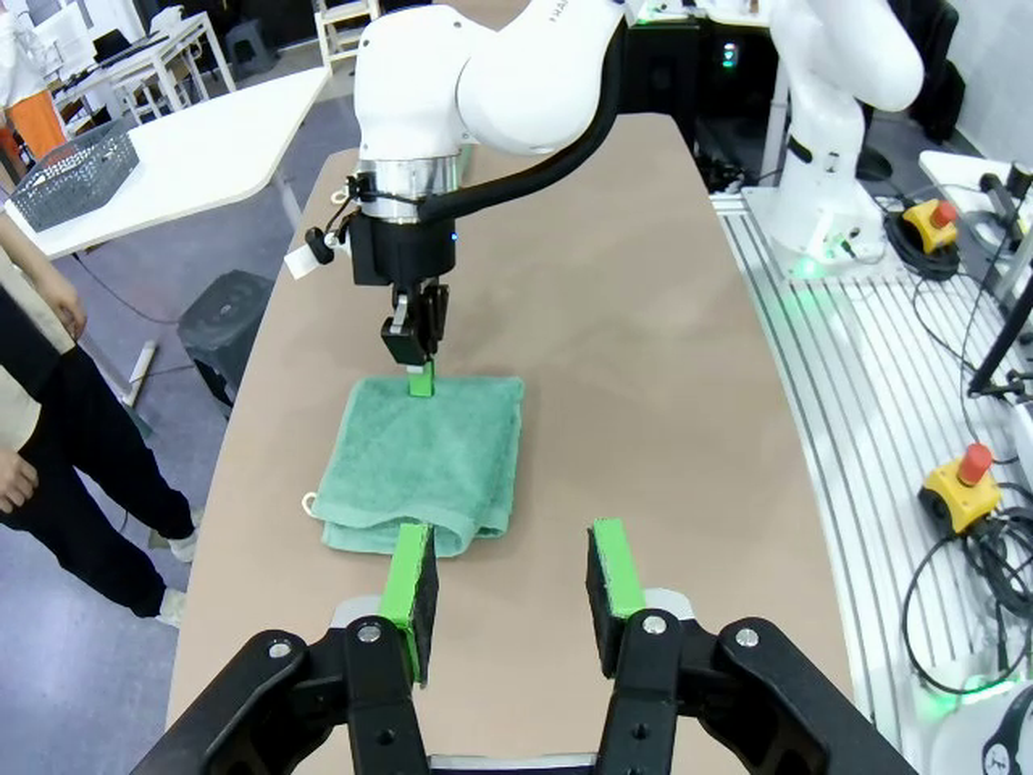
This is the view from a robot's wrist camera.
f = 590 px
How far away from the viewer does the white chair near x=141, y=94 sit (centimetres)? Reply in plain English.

262.2 cm or so.

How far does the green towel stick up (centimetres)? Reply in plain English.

It's 2.8 cm tall.

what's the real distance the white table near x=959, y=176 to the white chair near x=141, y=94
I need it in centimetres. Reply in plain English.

Close to 379.5 cm.

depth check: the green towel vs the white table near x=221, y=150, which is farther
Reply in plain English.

My answer is the white table.

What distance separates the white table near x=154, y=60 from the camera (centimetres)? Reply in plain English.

Close to 217.3 cm.

